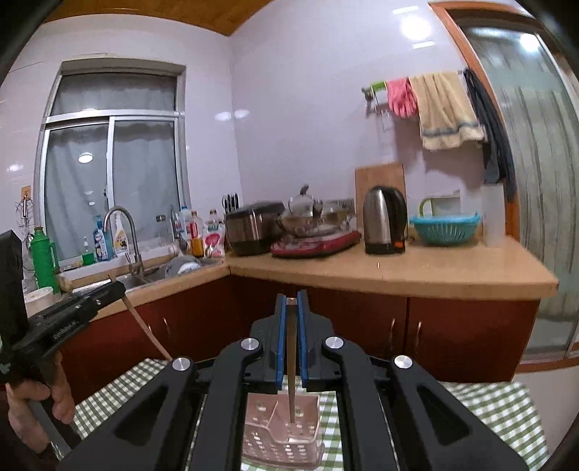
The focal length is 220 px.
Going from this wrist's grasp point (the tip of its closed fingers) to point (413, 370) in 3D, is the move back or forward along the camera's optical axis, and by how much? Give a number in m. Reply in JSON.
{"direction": "back", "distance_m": 0.072}

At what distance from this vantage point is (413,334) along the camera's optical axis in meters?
0.475

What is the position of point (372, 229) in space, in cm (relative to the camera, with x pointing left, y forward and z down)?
(-27.6, 71.9, -5.2)

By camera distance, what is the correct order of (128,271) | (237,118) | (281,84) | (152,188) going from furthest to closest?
1. (237,118)
2. (152,188)
3. (281,84)
4. (128,271)

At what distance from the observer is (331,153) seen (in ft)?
3.699

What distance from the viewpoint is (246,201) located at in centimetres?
165.8

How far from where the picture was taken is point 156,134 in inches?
51.53

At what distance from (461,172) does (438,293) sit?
2.203 feet

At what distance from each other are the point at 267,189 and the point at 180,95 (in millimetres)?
1082

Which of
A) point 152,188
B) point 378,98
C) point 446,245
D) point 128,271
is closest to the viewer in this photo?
point 446,245

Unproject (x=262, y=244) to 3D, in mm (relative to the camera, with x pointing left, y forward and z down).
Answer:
(132, 1026, -2)

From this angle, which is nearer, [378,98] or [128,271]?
[378,98]

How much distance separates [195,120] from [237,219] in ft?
3.213

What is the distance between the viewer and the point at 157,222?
1.300 meters

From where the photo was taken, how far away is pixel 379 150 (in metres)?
0.955

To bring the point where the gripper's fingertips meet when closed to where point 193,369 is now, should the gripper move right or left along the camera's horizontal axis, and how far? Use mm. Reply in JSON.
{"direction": "left", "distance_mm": 35}

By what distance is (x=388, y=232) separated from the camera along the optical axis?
673mm

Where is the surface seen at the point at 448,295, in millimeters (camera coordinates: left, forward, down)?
(-348, 389, 112)

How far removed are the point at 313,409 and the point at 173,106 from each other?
2.008m

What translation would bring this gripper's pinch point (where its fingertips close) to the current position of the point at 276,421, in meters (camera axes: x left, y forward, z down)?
(0.021, 0.100, 0.201)

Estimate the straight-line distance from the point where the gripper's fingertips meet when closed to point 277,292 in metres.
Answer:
0.657

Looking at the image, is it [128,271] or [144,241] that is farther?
[144,241]

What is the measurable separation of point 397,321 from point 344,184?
808mm

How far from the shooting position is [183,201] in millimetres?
1430

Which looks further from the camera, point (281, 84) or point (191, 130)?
point (191, 130)

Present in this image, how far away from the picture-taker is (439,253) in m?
0.598

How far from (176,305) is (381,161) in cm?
110.5
